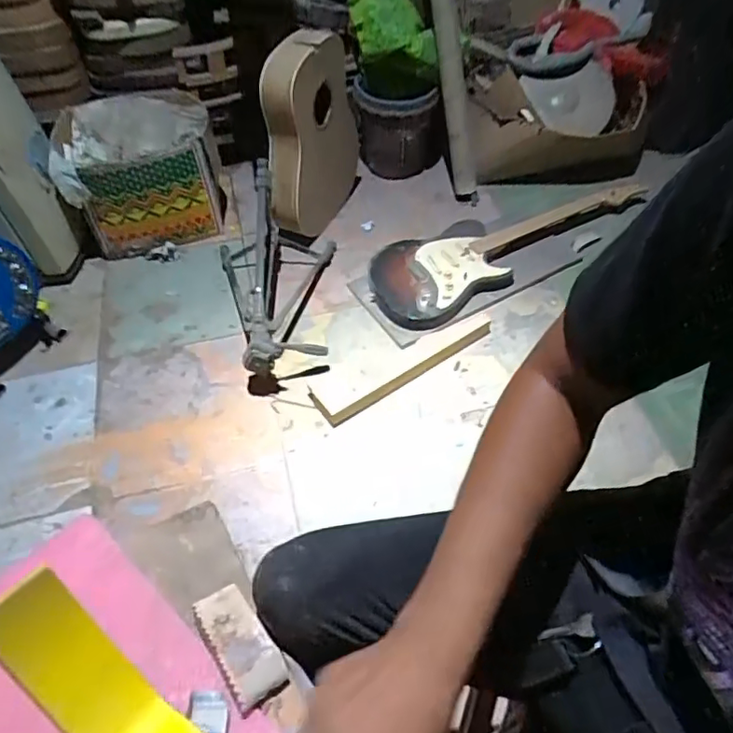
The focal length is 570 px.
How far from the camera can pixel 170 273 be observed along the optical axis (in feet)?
5.160

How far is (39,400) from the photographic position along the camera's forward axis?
1.303 m

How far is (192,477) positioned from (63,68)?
1.184 metres

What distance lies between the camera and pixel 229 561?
2.260ft

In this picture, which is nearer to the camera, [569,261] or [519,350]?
[519,350]

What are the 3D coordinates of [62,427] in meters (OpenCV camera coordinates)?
(-0.678, 0.136, 1.272)

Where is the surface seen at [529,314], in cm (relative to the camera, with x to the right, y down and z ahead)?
(42.1, -13.4, 147.7)

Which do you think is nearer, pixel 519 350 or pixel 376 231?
pixel 519 350

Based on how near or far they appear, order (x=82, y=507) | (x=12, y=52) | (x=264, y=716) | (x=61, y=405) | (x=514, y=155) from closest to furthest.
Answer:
(x=264, y=716) < (x=82, y=507) < (x=61, y=405) < (x=12, y=52) < (x=514, y=155)

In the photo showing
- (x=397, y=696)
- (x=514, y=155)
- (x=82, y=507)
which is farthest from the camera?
(x=514, y=155)

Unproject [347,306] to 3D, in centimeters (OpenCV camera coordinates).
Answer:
(-5.0, -15.6, 148.5)

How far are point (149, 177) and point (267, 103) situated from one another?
37.9 centimetres

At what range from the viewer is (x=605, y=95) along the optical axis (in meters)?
1.745

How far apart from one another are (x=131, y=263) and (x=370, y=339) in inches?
28.75

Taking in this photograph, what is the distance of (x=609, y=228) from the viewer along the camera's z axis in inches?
64.38

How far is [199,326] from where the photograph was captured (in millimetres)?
1469

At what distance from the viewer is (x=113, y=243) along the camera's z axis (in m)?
1.570

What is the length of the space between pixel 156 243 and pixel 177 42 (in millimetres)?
539

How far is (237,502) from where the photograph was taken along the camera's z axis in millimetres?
1169

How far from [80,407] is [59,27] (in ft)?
3.187

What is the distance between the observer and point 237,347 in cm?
144.1

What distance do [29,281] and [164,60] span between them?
2.372 feet

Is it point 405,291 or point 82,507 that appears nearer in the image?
point 82,507
